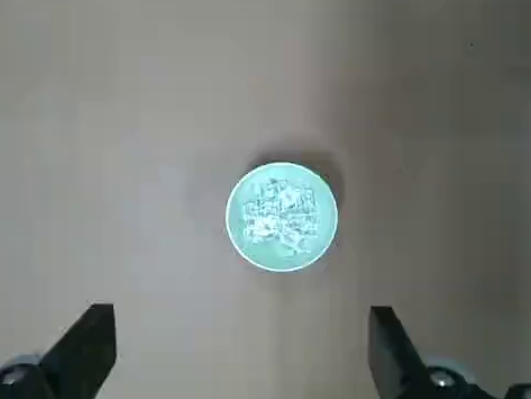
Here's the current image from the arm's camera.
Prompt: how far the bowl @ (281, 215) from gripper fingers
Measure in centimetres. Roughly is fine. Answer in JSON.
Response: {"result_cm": 41}

